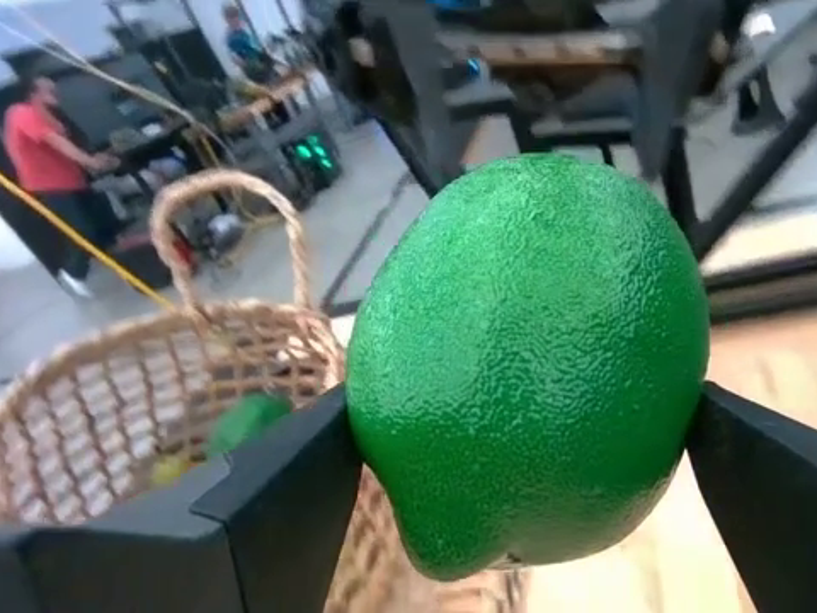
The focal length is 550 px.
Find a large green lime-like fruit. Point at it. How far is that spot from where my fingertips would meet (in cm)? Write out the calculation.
Where the fingertips would meet: at (535, 408), depth ≈ 11.0 cm
Large green lime-like fruit: at (523, 349), depth ≈ 7.9 cm
Forward = object depth - fingertip depth = 7.9 - 11.0 = -3.1 cm
Right of the fingertips ≈ -0.5 cm
Down from the fingertips ≈ -1.4 cm
Total distance = sqrt(forward^2 + right^2 + down^2) = sqrt((-3.1)^2 + (-0.5)^2 + (-1.4)^2) = 3.4 cm
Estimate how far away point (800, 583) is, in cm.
7.6
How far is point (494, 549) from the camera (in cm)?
8.5
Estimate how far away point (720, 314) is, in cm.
53.7
